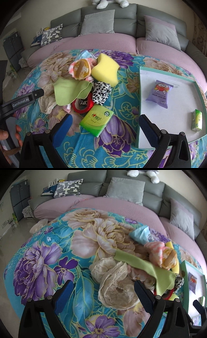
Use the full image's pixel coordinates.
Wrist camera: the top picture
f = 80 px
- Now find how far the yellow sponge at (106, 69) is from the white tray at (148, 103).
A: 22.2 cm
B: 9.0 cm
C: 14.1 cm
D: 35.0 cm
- C
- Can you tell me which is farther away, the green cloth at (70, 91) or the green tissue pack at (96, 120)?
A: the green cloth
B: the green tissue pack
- A
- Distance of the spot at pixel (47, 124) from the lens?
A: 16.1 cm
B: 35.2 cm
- A
